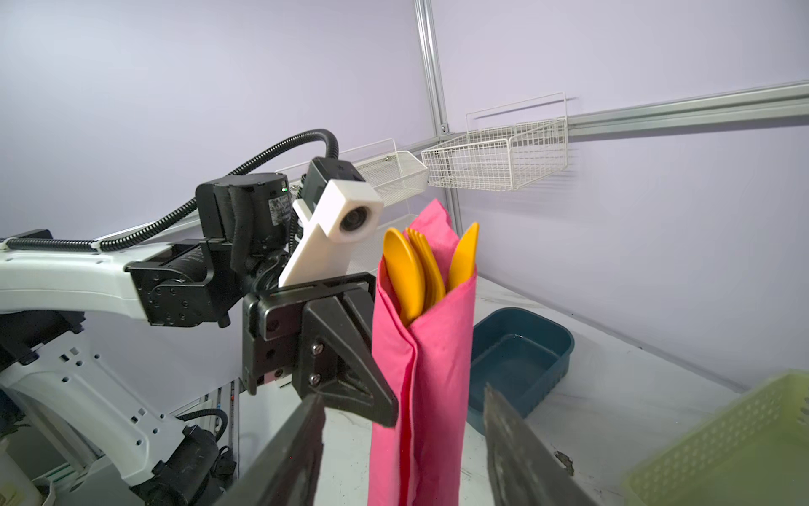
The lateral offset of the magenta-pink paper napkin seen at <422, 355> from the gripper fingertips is 1.3 cm to the right.
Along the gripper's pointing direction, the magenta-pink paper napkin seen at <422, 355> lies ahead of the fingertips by 3.8 cm.
